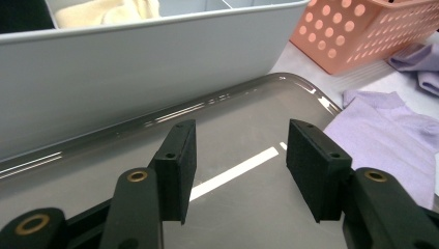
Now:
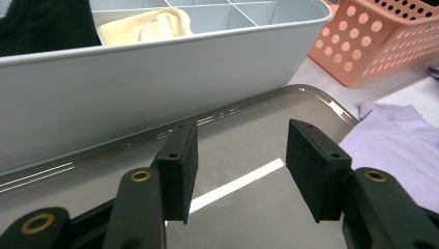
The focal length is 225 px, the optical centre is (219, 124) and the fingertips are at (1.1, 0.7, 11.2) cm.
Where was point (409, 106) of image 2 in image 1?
[393, 93]
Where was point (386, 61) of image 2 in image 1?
[370, 47]
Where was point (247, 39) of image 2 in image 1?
[227, 23]
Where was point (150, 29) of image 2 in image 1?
[114, 14]
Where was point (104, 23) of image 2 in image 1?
[62, 7]
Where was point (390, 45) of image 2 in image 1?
[374, 30]
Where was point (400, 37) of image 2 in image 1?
[383, 22]
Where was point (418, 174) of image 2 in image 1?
[400, 163]
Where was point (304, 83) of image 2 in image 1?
[288, 72]
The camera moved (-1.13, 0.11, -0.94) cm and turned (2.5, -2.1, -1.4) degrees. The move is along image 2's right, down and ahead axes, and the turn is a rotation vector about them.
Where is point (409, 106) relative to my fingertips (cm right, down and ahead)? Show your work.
In image 1: (393, 93)
Lens distortion: small
With the camera's turn undone = (393, 93) rotated by (-2.5, 2.1, 1.4) degrees = (406, 107)
Shift in x = 406 − 409 = -3 px, too small to triangulate
Estimated depth ≈ 23.5 cm
Right of the camera ≈ 20.2 cm
Down from the camera ≈ -1.8 cm
Offset = (right, down, depth) − fingertips = (20.2, -1.8, 23.5) − (1.1, 0.7, 11.2) = (19.1, -2.5, 12.3) cm
Between the fingers? no
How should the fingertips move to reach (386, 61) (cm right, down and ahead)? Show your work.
In image 1: (370, 47)
Lens distortion: small
With the camera's turn undone = (370, 47) rotated by (-2.5, 2.1, 1.4) degrees = (382, 60)
Shift in x = 382 − 386 = -4 px, too small to triangulate
Estimated depth ≈ 24.9 cm
Right of the camera ≈ 18.8 cm
Down from the camera ≈ -7.0 cm
Offset = (right, down, depth) − fingertips = (18.8, -7.0, 24.9) − (1.1, 0.7, 11.2) = (17.7, -7.7, 13.7) cm
Between the fingers? no
